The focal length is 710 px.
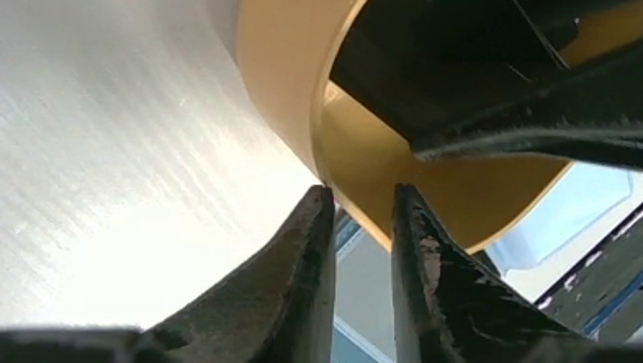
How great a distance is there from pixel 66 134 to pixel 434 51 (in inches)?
3.30

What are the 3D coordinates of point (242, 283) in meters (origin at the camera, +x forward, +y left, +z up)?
(0.093, 0.010, -0.013)

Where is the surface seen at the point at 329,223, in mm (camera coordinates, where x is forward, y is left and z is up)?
(120, -2, -7)

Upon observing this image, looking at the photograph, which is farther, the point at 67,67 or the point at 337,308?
the point at 337,308

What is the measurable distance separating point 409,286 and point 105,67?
0.09m

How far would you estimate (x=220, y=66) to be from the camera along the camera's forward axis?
0.17 metres

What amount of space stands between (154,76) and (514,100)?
0.261 feet

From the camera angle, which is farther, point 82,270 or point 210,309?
point 82,270

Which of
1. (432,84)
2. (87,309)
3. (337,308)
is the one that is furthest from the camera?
(337,308)

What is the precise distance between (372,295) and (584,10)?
12.6cm

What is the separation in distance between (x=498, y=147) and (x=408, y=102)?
0.03 meters

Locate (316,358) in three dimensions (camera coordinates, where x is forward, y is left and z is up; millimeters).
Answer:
(94, 0, -23)

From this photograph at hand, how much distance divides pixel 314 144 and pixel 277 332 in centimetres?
6.5

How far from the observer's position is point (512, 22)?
0.15 m

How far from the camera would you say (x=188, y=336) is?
74 mm

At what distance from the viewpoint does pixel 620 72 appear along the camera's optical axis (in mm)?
115

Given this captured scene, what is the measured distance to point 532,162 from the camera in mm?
198

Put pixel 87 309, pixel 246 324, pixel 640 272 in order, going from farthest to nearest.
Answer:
pixel 640 272
pixel 87 309
pixel 246 324

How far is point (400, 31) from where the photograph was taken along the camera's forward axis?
0.508ft

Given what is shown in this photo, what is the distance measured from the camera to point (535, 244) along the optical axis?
27.8 cm

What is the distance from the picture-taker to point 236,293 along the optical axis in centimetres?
8.9

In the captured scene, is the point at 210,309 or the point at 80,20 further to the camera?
the point at 80,20

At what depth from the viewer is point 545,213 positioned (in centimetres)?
26.7
